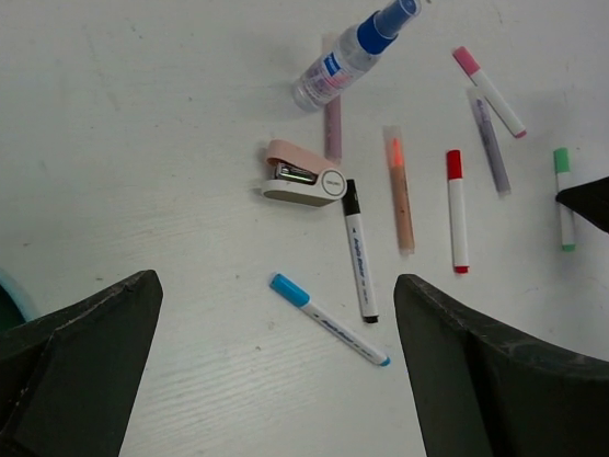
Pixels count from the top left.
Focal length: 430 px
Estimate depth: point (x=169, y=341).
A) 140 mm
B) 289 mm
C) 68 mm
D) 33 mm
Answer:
B) 289 mm
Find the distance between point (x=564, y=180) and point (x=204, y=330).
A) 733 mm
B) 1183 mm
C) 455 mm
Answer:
C) 455 mm
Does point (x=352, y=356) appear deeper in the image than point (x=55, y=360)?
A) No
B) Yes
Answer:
B) Yes
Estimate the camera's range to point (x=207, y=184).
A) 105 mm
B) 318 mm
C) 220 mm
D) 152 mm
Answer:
B) 318 mm
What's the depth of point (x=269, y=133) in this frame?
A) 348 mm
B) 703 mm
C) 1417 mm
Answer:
A) 348 mm
